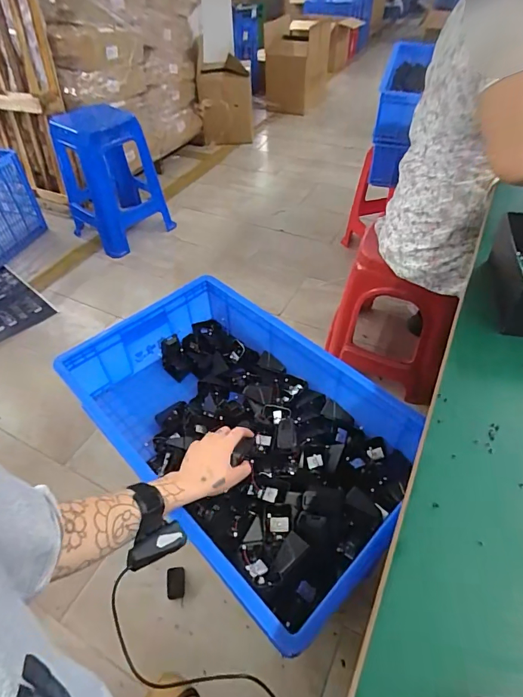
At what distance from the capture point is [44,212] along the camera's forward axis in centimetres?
219.3

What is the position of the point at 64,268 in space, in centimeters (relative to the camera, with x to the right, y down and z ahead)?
(-100.1, -40.7, 204.3)

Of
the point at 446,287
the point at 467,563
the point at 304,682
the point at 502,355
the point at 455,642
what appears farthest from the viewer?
the point at 446,287

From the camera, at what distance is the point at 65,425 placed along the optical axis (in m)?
1.335

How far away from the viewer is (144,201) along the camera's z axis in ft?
7.325

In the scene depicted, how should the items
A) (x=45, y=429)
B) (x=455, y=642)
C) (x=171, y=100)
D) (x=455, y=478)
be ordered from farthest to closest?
(x=171, y=100) > (x=45, y=429) > (x=455, y=478) > (x=455, y=642)

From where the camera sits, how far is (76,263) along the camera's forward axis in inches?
79.90

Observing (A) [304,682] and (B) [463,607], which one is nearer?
(B) [463,607]

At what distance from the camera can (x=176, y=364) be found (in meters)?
0.929

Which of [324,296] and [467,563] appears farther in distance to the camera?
[324,296]

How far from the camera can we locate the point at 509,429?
0.449 m

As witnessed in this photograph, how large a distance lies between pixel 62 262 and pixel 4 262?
260 mm

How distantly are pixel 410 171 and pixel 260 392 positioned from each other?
641 millimetres

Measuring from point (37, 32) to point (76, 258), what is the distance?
1.006 m

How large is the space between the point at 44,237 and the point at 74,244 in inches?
6.86

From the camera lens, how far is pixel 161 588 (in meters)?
0.983

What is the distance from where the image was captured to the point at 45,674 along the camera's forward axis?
0.233m

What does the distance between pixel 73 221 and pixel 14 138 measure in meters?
0.653

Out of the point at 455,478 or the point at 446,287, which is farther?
the point at 446,287

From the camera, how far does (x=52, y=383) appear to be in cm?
144.4

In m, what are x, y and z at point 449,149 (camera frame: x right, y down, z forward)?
(0.399, -0.422, 0.853)

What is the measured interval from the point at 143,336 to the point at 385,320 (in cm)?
108.3

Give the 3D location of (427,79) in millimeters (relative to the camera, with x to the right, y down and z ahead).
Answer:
(358, -581, 870)
